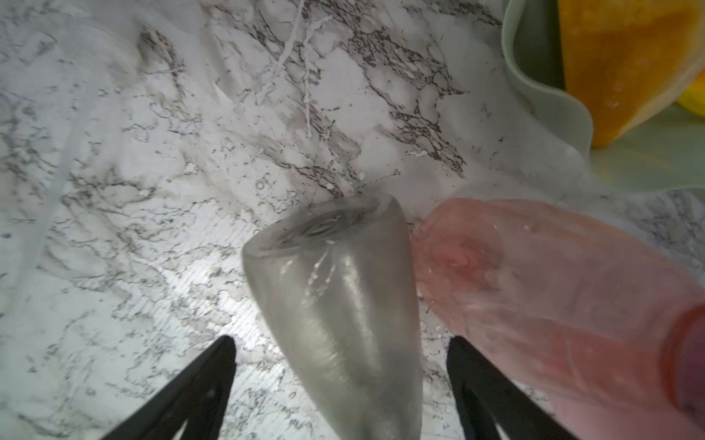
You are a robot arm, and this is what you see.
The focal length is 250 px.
[request] Where does the pale green dish @ <630, 168> sit, left or right, with respect to the gripper? Use a full sentence.
[reply] With respect to the fingers, the pale green dish @ <630, 168> is located on the right.
[request] By how much should the gripper move forward to bring its tips level with the pale green dish @ <630, 168>? Use a full sentence.
[reply] The axial distance from the jaws to the pale green dish @ <630, 168> is 3.0 inches.
